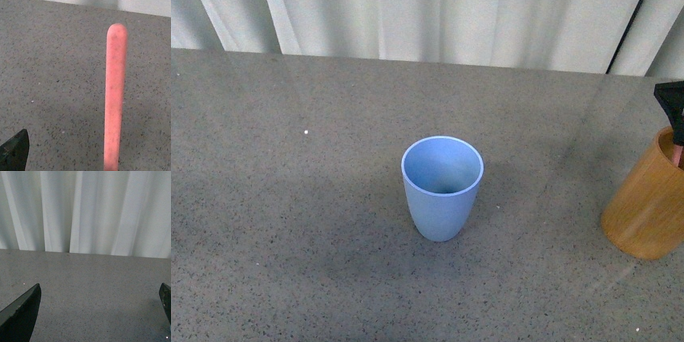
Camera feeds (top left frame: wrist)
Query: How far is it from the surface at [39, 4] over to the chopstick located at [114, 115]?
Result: 38.8 cm.
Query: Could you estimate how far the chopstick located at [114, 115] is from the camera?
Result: 8.9 cm.
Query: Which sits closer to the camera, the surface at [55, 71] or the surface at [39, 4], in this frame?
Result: The surface at [55, 71].
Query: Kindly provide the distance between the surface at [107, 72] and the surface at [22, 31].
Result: 33.7 cm.
